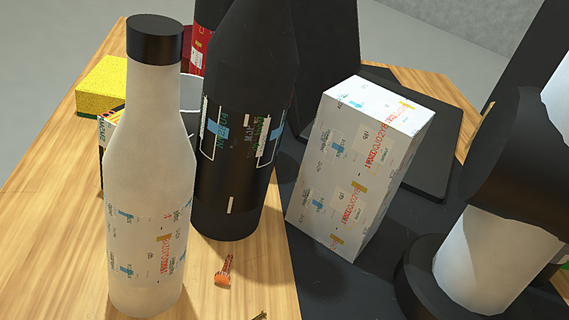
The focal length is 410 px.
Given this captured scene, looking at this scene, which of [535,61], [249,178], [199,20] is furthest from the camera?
[535,61]

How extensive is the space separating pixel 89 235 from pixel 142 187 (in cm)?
17.2

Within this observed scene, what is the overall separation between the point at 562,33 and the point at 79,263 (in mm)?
939

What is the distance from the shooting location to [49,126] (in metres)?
0.497

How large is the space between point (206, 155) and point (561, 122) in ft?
0.879

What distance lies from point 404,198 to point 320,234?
15.9 cm

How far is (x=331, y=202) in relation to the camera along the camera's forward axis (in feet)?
1.340

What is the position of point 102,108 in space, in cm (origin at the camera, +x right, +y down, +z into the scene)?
(-22.9, -6.5, 51.7)

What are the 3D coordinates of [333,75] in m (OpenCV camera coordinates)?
(0.083, -0.142, 0.691)

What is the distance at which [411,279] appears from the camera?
0.382 meters

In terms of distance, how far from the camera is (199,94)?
1.614ft

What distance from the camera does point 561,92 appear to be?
0.897 feet

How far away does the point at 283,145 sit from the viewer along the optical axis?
575mm

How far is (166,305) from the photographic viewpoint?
0.336 metres

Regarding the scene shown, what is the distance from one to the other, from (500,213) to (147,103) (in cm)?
26.2

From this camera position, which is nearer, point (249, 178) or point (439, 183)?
point (249, 178)

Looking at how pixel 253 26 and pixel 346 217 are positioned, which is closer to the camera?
pixel 253 26

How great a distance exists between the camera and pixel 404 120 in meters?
0.353

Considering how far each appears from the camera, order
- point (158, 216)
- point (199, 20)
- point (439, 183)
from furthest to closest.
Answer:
point (439, 183) > point (199, 20) > point (158, 216)

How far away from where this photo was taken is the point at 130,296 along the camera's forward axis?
315 millimetres

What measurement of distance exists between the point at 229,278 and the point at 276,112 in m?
0.154

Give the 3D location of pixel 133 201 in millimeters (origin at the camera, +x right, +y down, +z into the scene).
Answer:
(-94, 26, 257)
